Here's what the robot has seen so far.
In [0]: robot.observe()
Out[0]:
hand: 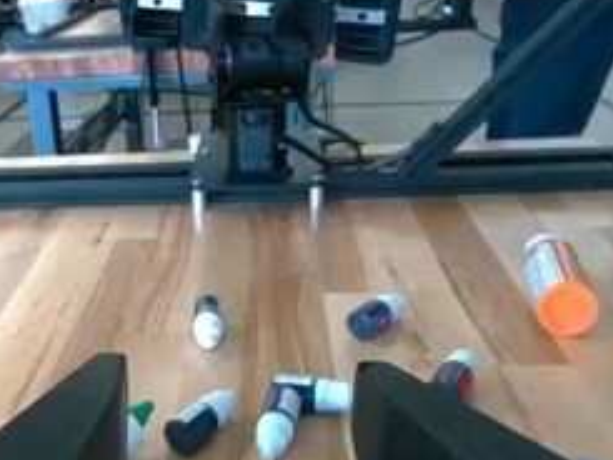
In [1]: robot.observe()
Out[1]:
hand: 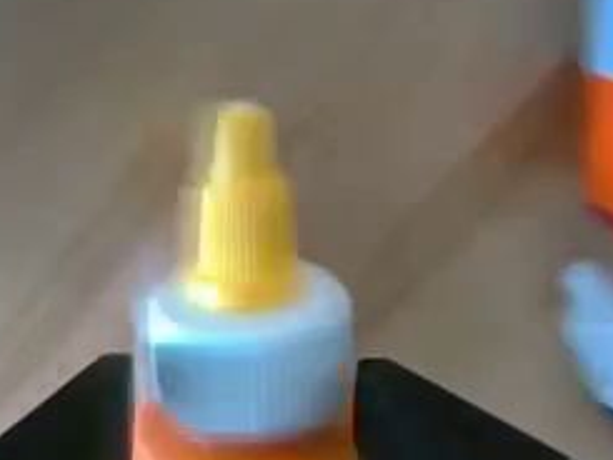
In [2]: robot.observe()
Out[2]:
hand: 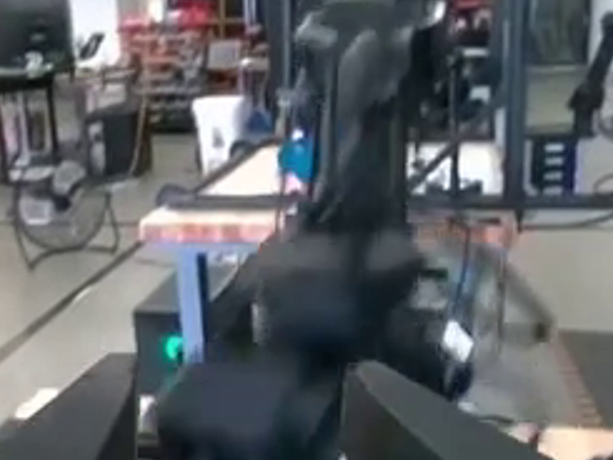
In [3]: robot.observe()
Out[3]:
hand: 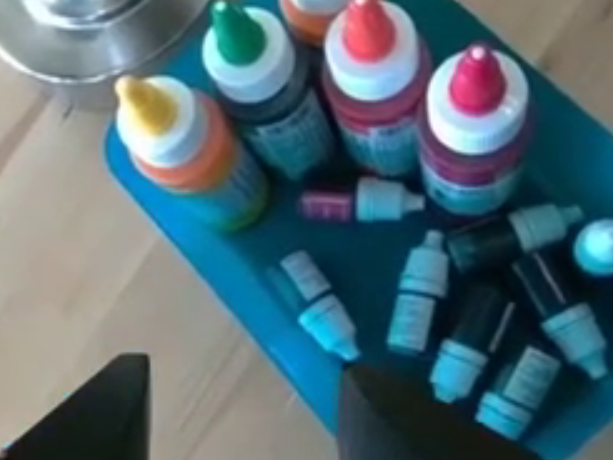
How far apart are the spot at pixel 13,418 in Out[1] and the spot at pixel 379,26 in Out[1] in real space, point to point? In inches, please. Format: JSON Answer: {"estimate_in": 3.2}
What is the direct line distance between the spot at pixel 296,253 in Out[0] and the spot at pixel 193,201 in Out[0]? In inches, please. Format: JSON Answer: {"estimate_in": 6.5}
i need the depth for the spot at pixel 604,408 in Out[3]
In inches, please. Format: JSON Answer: {"estimate_in": 10.5}
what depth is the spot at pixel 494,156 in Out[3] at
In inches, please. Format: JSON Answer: {"estimate_in": 10.0}
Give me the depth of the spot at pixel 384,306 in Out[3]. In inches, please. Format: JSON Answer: {"estimate_in": 12.8}
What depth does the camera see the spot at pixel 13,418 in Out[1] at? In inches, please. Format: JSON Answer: {"estimate_in": 4.9}
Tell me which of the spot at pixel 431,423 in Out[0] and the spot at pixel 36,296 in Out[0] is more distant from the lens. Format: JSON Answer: {"estimate": "spot at pixel 36,296 in Out[0]"}
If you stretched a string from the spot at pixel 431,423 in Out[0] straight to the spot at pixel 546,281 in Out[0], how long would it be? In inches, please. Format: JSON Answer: {"estimate_in": 18.2}
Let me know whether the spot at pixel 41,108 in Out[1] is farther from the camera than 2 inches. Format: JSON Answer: {"estimate": true}
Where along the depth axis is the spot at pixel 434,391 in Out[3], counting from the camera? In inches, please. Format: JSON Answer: {"estimate_in": 12.2}
